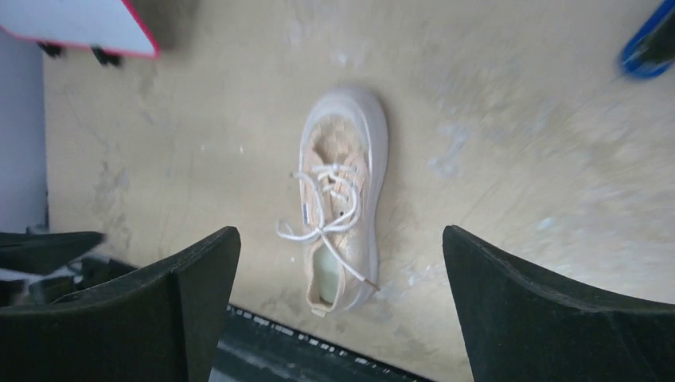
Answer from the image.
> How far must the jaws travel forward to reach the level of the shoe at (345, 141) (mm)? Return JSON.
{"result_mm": 194}
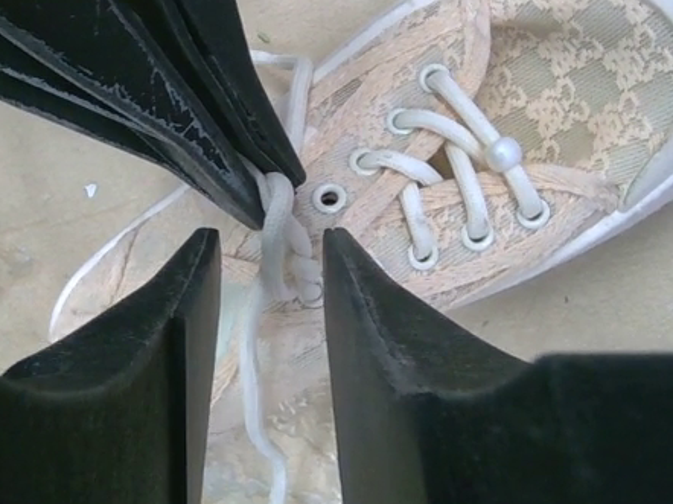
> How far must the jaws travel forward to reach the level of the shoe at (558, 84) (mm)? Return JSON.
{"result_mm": 58}
